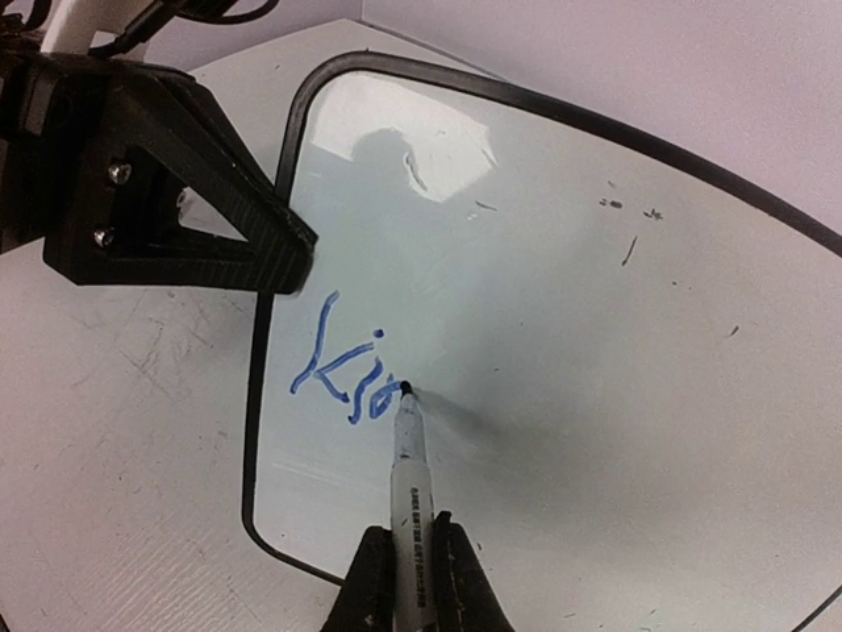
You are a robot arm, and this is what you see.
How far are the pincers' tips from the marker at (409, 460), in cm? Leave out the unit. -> 2.1
